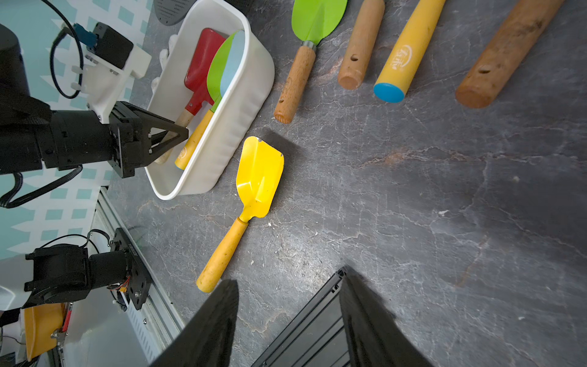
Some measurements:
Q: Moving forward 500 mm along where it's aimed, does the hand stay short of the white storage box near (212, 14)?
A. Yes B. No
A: B.
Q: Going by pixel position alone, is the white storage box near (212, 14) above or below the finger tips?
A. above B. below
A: A.
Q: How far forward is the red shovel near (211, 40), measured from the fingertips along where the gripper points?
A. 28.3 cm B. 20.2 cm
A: A.
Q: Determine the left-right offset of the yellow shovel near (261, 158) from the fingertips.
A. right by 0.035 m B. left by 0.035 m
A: B.
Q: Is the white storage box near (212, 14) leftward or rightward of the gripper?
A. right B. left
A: B.
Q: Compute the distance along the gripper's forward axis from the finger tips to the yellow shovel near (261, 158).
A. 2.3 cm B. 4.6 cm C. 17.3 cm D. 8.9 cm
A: C.
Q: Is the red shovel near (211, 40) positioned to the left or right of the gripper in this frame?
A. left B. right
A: A.
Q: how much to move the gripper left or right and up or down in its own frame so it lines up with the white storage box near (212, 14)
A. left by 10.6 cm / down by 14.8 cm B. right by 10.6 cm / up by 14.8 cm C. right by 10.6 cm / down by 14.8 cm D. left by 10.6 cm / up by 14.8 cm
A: D.
